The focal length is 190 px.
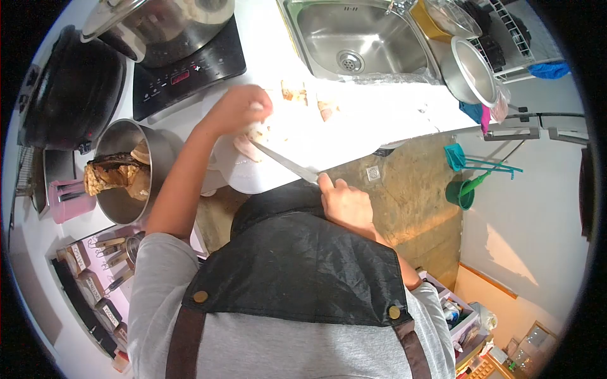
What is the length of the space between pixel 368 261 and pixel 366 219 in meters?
0.093

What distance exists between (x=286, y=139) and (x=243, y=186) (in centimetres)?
12.7

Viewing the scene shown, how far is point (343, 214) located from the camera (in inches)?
11.53

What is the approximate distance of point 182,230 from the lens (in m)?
0.258

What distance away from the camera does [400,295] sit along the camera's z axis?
0.576 ft

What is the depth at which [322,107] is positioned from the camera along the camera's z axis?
374 mm

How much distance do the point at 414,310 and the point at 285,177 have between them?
327mm

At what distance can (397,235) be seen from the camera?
1.361 metres

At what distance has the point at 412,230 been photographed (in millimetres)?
1360

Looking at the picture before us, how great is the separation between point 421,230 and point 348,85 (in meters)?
1.465

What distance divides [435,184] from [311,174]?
4.897 feet

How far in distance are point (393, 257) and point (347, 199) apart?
11.7 centimetres

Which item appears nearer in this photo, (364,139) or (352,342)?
(352,342)

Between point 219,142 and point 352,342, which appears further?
point 219,142

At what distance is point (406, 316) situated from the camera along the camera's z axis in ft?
0.499

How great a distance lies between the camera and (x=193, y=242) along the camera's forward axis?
3.791ft

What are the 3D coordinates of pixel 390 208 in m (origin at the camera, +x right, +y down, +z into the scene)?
(0.692, 0.126, 1.323)

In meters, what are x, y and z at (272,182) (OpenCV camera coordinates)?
(-0.051, -0.018, 0.391)

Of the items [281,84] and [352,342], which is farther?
[281,84]

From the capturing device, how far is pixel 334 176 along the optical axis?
1.237 meters

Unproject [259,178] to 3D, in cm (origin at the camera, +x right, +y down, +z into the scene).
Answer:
(-7.7, -2.6, 38.6)
